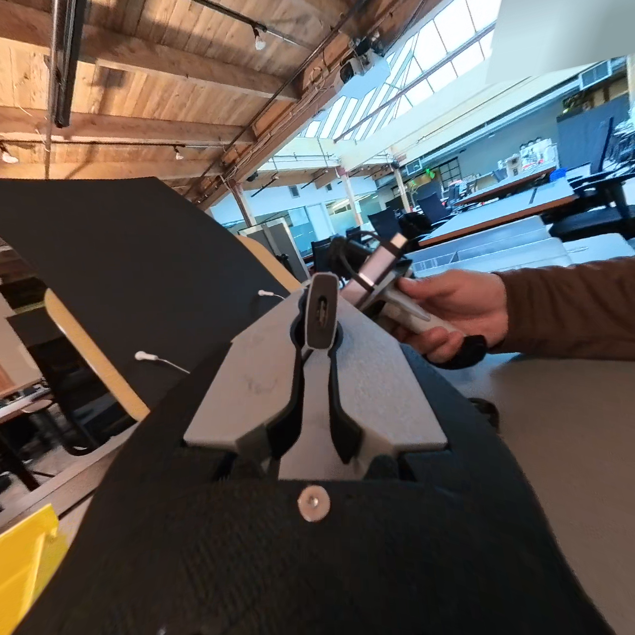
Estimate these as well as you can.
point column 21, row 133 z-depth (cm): 287.5
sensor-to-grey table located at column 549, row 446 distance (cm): 19.5
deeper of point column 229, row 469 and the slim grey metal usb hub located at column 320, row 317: slim grey metal usb hub located at column 320, row 317
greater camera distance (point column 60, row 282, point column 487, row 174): point column 487, row 174
